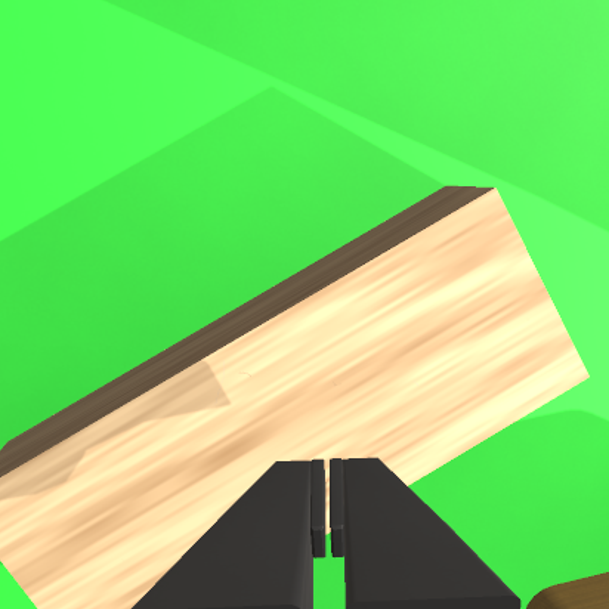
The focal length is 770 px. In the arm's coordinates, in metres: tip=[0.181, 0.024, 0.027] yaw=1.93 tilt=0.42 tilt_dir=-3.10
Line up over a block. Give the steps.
Block: at (280, 385)
Spot straight below the gripper: (315, 436)
Offset right in the picture ≈ -0.006 m
Offset up in the picture ≈ 0.012 m
Picture right, in the arm's axes = (cos(yaw), sin(yaw)) = (cos(1.93), sin(1.93)) = (-0.352, 0.936)
Picture up, in the arm's axes = (-sin(yaw), cos(yaw)) = (-0.936, -0.352)
Move = offset right × picture right + offset up × picture up = -0.006 × (-0.352, 0.936) + 0.012 × (-0.936, -0.352) = (-0.009, -0.010) m
New position = tip + move = (0.181, 0.024) + (-0.009, -0.010) = (0.172, 0.014) m
Length of the move = √((-0.009)² + (-0.010)²) = 0.013 m
Lined up already (within 0.02 m)? 0.013 < 0.02, so yes
